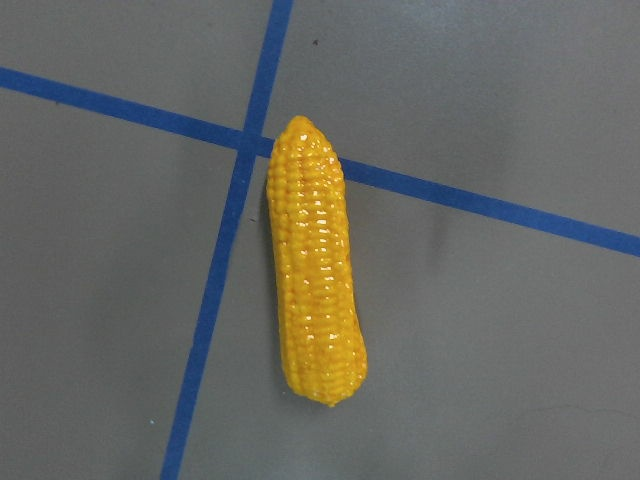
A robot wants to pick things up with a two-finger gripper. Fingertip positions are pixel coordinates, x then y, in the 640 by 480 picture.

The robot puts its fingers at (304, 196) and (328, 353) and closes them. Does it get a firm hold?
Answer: No

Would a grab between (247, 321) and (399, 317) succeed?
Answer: Yes

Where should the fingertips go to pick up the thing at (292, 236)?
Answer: [[257, 263], [371, 251]]

